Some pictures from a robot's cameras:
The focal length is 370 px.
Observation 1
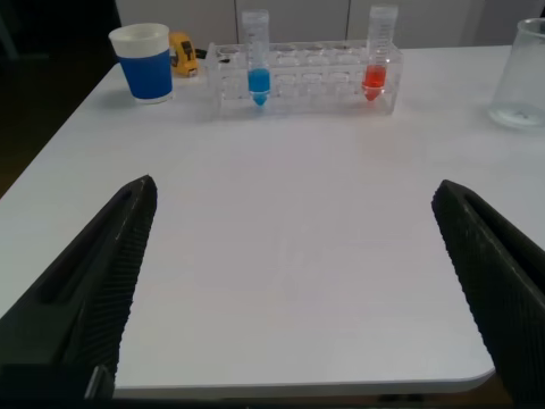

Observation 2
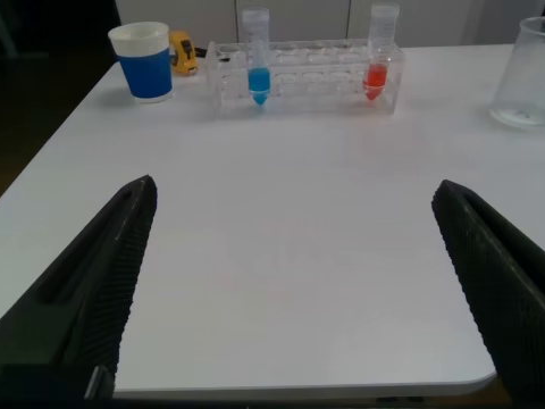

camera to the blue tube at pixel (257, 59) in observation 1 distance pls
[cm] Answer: About 44.5 cm.
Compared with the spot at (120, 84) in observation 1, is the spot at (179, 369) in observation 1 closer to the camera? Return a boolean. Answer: True
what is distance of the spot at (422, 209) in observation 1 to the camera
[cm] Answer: Close to 33.3 cm.
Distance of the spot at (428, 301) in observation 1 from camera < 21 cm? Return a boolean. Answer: False
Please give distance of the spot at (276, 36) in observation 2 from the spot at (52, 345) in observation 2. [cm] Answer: Around 141.3 cm, point to point.
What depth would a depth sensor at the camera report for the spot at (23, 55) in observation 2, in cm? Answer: 288.4 cm.
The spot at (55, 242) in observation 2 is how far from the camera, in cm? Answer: I'd estimate 30.8 cm.
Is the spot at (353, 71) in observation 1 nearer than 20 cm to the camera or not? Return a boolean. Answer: False
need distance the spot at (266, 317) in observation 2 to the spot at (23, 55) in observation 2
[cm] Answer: Estimated: 356.2 cm.
